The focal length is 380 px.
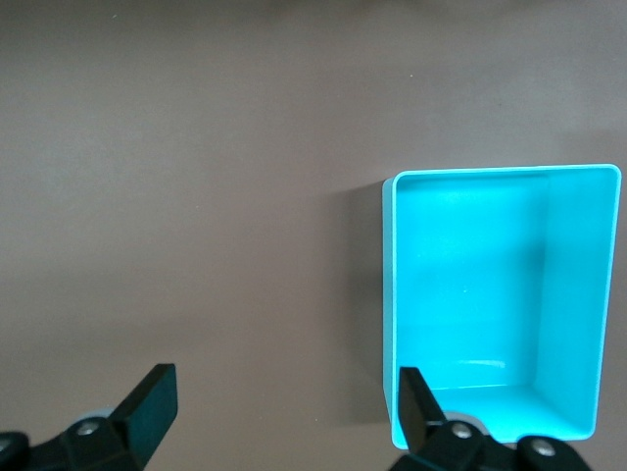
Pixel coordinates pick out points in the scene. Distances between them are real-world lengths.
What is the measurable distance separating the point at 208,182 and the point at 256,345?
0.749 ft

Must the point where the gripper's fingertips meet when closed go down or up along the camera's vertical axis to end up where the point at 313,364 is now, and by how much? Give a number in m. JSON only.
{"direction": "down", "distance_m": 0.117}

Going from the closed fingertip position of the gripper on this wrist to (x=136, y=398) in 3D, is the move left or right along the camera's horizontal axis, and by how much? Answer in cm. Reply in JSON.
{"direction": "left", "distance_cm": 4.7}

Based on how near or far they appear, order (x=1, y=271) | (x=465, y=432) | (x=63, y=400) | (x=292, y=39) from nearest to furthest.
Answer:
(x=465, y=432), (x=292, y=39), (x=1, y=271), (x=63, y=400)

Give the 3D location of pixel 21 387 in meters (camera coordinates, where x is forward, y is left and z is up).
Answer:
(0.519, 0.407, -0.207)

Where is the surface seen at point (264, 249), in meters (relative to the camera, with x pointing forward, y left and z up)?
(0.497, 0.068, -0.017)

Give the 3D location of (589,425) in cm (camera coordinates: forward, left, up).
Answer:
(41.8, -30.4, -20.9)

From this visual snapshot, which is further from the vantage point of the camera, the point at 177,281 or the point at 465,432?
the point at 177,281

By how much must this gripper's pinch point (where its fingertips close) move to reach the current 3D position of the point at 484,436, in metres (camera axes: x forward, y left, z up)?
(-0.061, -0.057, 0.006)

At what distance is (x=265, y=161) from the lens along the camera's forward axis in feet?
1.57

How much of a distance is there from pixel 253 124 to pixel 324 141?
0.300 ft

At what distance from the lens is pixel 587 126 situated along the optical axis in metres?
0.48

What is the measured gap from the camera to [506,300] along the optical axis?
51.4cm

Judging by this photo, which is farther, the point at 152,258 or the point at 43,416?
the point at 43,416

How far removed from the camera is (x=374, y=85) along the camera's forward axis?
46.7 centimetres

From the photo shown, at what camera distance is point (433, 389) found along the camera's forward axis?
20.94 inches

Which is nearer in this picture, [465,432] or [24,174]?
[465,432]

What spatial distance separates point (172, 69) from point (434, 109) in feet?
1.07

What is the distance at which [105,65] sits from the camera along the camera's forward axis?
455mm

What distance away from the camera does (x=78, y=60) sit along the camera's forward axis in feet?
1.49

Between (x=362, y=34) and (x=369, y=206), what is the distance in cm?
20.9

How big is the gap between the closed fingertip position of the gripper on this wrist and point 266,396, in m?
0.41

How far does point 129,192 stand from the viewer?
0.48 m

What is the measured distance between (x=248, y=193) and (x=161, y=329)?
219 millimetres

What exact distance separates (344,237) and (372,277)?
2.59 inches

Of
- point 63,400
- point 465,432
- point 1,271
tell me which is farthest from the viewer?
point 63,400

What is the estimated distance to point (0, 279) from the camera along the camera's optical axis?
494mm
